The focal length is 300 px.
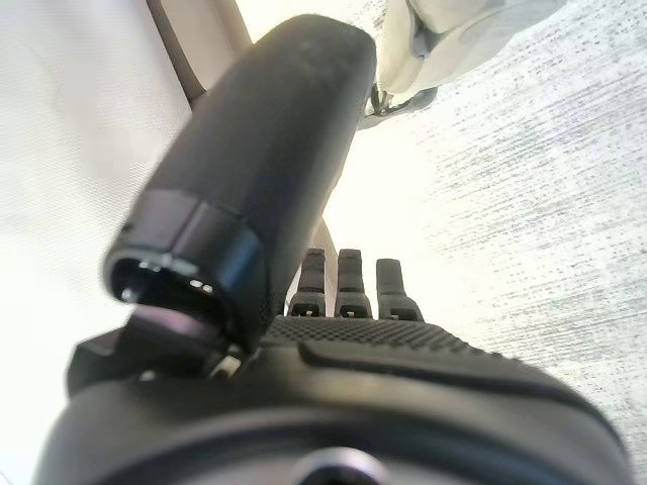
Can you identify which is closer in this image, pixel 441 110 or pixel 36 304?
pixel 36 304

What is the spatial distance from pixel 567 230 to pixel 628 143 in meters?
0.139

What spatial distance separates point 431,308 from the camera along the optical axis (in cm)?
59.9

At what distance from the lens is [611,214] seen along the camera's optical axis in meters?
0.451

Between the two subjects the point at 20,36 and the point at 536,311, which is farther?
the point at 536,311

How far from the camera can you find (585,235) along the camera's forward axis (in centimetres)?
46.9

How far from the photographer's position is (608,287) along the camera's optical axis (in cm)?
47.9

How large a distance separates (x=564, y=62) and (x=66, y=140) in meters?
0.631

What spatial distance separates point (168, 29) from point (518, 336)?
2.384ft

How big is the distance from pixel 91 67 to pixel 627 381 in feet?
2.984

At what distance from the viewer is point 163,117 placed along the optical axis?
1.189ft

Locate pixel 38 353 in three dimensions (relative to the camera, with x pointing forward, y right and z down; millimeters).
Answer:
(333, -280, 121)

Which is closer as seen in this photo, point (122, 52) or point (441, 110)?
point (122, 52)

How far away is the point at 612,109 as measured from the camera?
0.417 metres

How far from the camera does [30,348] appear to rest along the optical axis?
1.086ft

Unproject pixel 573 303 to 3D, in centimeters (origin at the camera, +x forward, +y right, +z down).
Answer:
(50.3, 45.3, 10.2)

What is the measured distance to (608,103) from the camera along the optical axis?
41.7 cm

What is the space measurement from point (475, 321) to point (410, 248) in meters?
0.181

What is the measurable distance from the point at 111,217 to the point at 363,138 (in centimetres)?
41.8

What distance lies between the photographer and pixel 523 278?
519 millimetres

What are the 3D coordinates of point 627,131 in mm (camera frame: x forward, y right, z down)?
(419, 459, -153)
